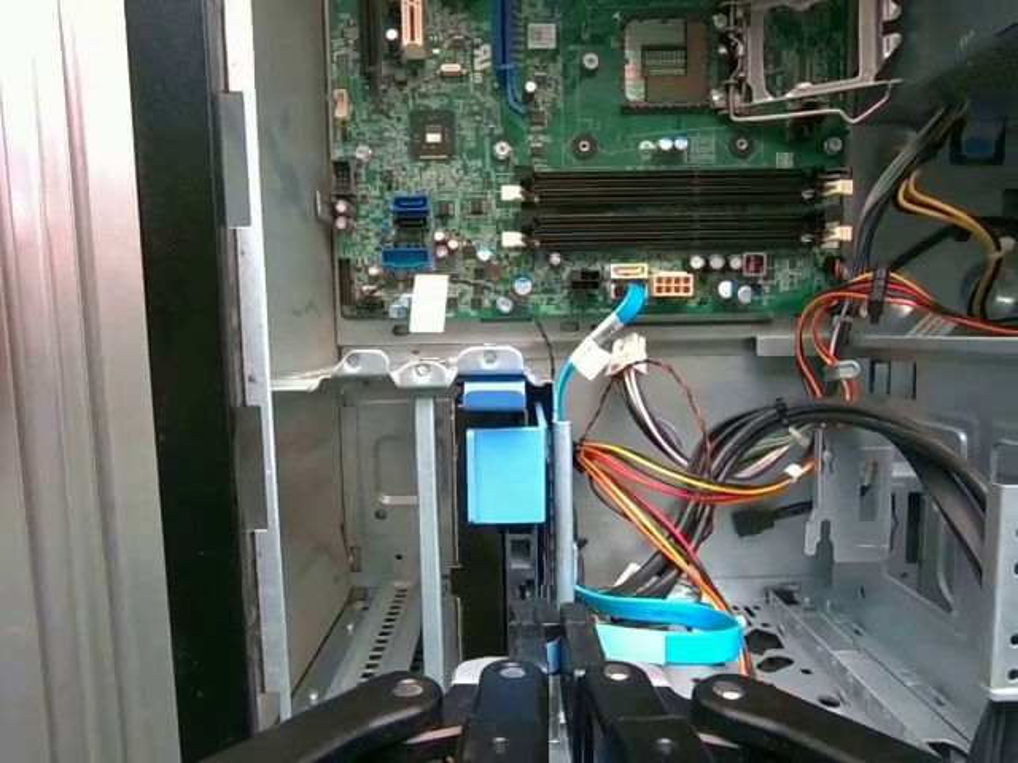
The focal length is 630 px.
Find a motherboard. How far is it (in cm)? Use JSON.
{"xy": [549, 154], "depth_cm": 29.6}
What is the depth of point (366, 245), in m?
0.299
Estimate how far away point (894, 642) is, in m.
0.269
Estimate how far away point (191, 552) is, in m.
0.154
